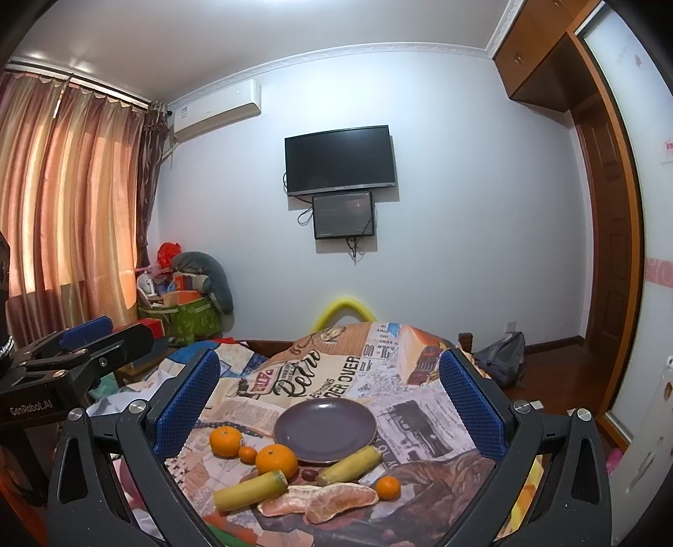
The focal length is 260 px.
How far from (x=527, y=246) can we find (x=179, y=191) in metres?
2.828

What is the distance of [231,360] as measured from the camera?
3.715ft

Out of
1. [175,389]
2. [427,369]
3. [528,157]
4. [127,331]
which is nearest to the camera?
[175,389]

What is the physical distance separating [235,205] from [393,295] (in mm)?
1328

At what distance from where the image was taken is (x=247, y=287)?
190.1 cm

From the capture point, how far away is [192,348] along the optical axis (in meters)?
1.123

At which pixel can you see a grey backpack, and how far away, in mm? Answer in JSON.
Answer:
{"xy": [503, 358], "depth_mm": 1277}

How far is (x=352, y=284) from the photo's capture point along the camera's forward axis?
1.758 meters

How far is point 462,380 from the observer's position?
90 mm

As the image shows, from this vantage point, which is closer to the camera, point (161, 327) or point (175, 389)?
point (175, 389)

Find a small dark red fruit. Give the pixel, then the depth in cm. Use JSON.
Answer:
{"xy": [309, 474], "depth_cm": 31.5}

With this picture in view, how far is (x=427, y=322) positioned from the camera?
1.699m

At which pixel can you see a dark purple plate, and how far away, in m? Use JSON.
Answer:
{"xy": [325, 429], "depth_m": 0.442}

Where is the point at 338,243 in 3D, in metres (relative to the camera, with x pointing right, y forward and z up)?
(0.065, 1.735, 0.237)

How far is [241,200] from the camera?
1.824 m

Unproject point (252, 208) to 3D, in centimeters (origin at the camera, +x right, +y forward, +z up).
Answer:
(-56.2, 181.4, 51.8)

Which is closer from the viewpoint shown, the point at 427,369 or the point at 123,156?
the point at 427,369

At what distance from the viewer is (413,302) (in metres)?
1.698

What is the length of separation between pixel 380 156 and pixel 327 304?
1.063 metres

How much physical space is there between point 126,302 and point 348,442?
6.050 feet
